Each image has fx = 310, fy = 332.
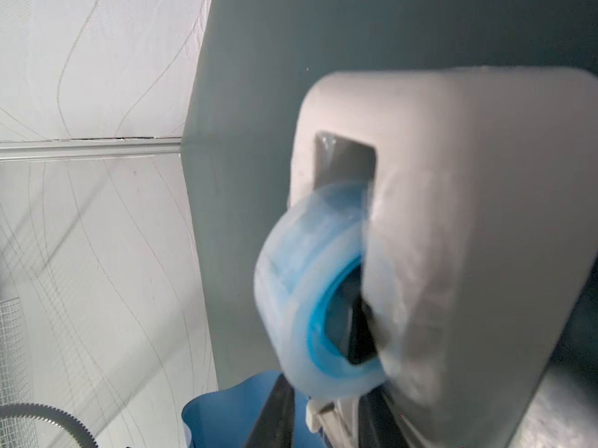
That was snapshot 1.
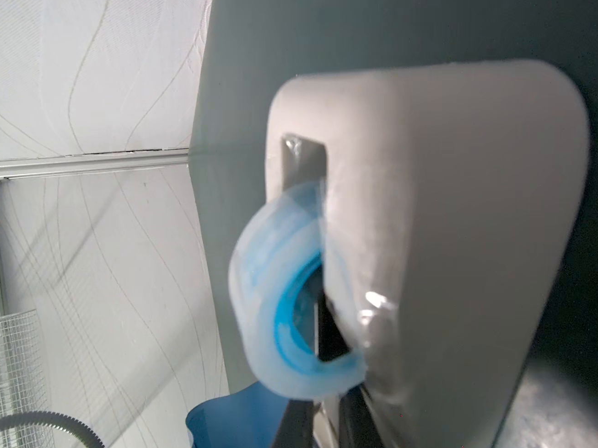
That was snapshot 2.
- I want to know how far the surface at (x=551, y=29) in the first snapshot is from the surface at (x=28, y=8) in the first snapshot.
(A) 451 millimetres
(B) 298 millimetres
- A
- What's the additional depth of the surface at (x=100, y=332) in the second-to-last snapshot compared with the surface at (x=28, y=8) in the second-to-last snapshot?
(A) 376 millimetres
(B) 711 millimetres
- A
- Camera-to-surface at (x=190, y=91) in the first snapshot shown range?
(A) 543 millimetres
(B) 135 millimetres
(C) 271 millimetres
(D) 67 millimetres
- A
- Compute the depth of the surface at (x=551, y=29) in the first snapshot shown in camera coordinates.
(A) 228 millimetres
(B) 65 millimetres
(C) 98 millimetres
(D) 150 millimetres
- B
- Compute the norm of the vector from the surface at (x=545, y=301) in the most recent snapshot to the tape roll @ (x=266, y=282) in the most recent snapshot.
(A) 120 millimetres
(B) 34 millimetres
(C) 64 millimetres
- C
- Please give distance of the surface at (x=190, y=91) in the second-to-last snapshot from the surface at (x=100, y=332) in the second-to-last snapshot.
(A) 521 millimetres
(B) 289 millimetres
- A
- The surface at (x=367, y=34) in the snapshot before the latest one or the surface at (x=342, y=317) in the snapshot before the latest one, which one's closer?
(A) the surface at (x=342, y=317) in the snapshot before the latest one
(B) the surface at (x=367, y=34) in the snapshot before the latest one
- A
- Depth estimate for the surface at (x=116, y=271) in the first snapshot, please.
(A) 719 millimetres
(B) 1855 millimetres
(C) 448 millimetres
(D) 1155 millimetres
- A
